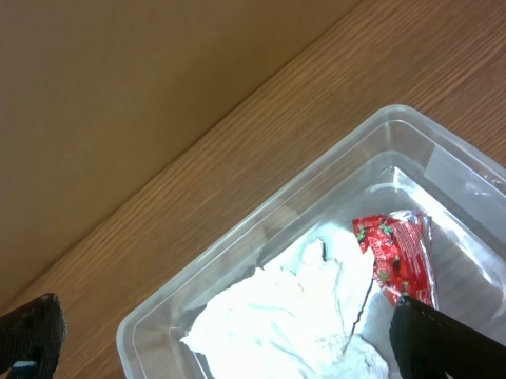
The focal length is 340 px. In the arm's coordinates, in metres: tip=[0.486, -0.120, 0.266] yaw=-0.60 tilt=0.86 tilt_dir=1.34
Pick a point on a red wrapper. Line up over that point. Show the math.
Red wrapper: pixel (393, 233)
Going straight down, the gripper lands at: (333, 315)
Offset right in the image ~ 0.061 m
Offset up in the image ~ 0.071 m
Image right, in the arm's axes = (cos(yaw), sin(yaw)) = (cos(-0.60), sin(-0.60)) = (0.825, -0.565)
Image up, in the arm's axes = (-sin(yaw), cos(yaw)) = (0.565, 0.825)
Move = offset right * image right + offset up * image up = 0.061 * (0.825, -0.565) + 0.071 * (0.565, 0.825) = (0.090, 0.024) m
Target = tip + move = (0.486, -0.120) + (0.090, 0.024) = (0.576, -0.096) m
Length of the move = sqrt(0.090**2 + 0.024**2) = 0.093 m
Lined up before moving (within 0.02 m)? 0.093 >= 0.02, so no
